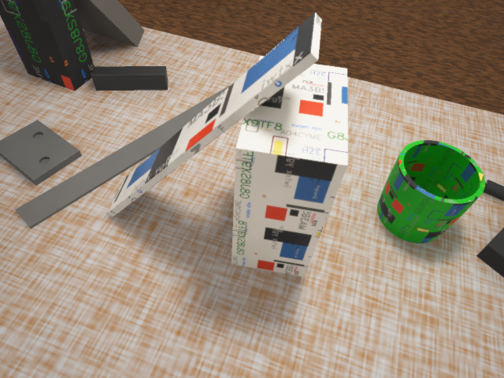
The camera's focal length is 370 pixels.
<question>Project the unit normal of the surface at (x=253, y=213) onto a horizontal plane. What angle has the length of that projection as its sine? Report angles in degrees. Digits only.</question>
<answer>90</answer>
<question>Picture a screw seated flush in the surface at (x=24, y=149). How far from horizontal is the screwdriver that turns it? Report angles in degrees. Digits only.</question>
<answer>90</answer>
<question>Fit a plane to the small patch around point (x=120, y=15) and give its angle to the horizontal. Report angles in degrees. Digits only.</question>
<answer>90</answer>
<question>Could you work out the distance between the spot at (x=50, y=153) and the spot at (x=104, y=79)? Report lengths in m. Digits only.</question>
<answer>0.12</answer>
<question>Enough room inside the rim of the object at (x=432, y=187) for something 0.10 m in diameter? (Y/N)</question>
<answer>N</answer>
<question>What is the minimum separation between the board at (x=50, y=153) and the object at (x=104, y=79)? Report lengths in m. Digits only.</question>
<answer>0.08</answer>
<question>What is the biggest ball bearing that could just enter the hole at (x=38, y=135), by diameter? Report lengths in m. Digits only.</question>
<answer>0.01</answer>
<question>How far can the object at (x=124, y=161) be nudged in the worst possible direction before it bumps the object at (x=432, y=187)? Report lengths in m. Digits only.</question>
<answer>0.21</answer>
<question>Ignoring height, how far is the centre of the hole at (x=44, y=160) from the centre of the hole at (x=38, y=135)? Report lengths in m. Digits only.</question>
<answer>0.04</answer>
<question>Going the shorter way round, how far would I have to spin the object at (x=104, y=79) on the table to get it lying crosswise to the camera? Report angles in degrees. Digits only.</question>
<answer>6</answer>
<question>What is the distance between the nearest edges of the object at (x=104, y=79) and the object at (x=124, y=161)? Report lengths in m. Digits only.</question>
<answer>0.05</answer>
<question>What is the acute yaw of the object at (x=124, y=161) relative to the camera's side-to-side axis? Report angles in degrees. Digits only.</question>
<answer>47</answer>
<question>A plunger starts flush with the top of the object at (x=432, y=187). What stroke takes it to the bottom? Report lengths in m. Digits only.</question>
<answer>0.07</answer>
